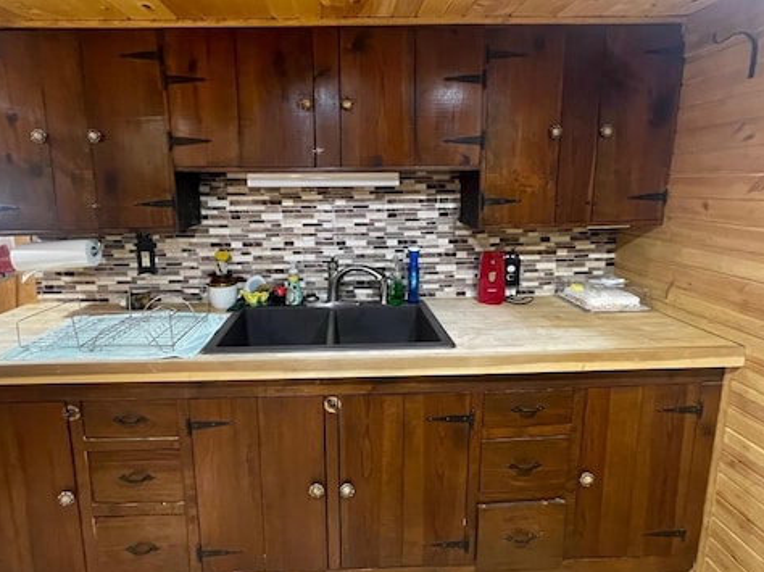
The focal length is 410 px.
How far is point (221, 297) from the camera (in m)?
1.85
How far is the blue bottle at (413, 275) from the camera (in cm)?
192.7
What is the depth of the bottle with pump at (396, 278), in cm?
195.8
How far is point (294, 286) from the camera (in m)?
1.90
